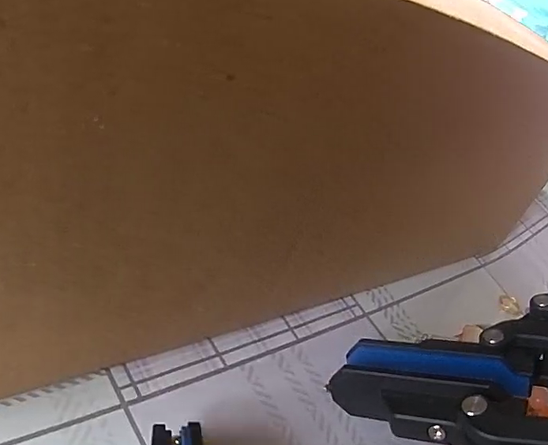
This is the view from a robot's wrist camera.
From where the picture was taken, point (459, 57) is about 11cm away.
Checking point (73, 129) against point (390, 310), the one with less depth is point (73, 129).
Seen from the camera, point (217, 312) lies further off than point (251, 123) by about 5cm.
Relative to the camera, point (34, 411) sits at a depth of 11cm.
The distance between the camera and point (334, 107) comes out to 10cm.
The distance of point (73, 129) from point (334, 107) is about 5cm.
